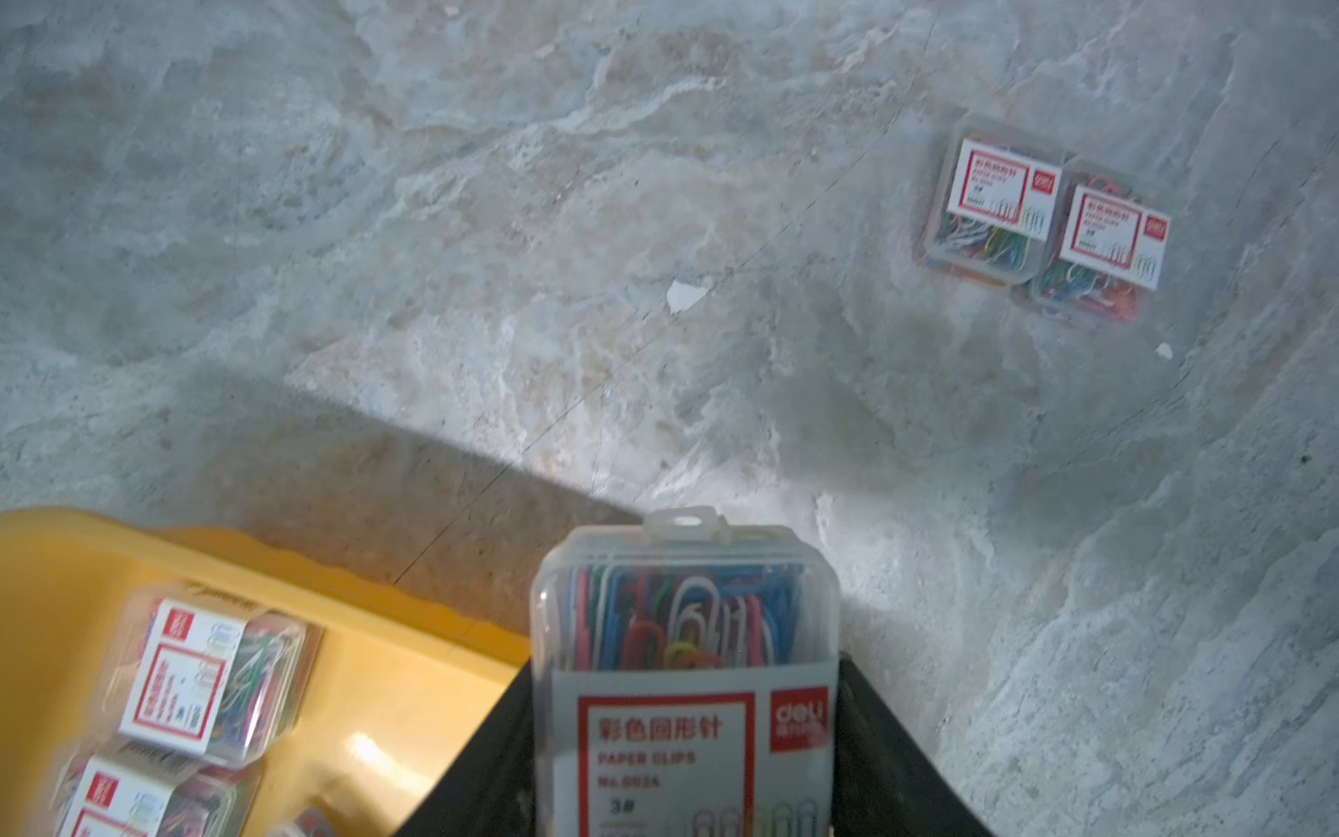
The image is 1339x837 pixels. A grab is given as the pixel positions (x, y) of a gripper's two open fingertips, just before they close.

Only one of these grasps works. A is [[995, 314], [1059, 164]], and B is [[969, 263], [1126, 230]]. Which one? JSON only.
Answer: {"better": "A", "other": "too_narrow"}

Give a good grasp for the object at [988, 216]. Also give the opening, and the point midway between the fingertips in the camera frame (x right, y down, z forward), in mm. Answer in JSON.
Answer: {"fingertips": [[973, 303], [997, 137]], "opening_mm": 85, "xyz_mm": [155, -93, 239]}

